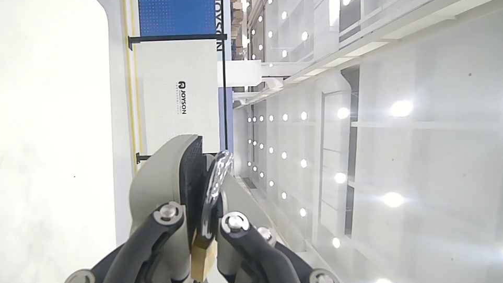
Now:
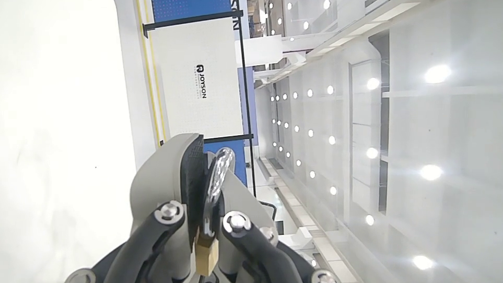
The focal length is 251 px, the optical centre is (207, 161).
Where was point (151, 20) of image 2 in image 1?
[137, 33]
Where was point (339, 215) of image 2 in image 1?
[308, 237]
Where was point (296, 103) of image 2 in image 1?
[272, 126]
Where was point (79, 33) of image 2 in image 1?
[72, 44]
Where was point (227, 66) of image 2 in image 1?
[208, 85]
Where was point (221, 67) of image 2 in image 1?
[203, 85]
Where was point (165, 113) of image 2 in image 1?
[144, 125]
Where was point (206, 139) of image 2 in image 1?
hidden
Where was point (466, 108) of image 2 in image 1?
[426, 141]
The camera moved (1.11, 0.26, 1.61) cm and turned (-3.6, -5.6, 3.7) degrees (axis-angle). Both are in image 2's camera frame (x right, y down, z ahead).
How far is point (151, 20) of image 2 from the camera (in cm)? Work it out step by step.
Same point in image 1: (137, 33)
Lens distortion: small
Without the rotation = (137, 33) rotated by (3.6, 5.6, -3.7) degrees = (152, 20)
Shift in x = 152 − 151 = 1 px, too small to triangulate
Depth by eye ≈ 293.0 cm
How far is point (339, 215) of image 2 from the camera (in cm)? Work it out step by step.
Same point in image 1: (308, 237)
Lens distortion: small
Without the rotation = (308, 237) rotated by (3.6, 5.6, -3.7) degrees = (340, 216)
Shift in x = 340 − 339 = 1 px, too small to triangulate
Depth by eye ≈ 860.6 cm
